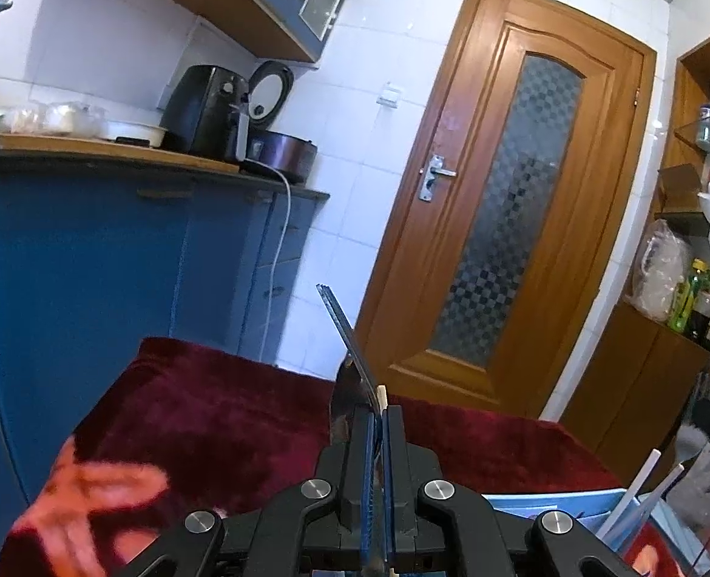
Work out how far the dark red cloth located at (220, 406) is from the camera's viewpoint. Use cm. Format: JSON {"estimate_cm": 32.6}
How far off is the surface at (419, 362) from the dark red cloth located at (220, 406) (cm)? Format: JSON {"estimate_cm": 122.0}
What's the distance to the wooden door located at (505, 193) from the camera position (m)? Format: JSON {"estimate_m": 1.295}
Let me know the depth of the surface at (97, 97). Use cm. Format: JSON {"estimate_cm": 78.6}
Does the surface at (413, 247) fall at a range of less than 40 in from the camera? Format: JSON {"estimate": false}
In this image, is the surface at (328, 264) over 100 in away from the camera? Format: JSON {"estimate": false}
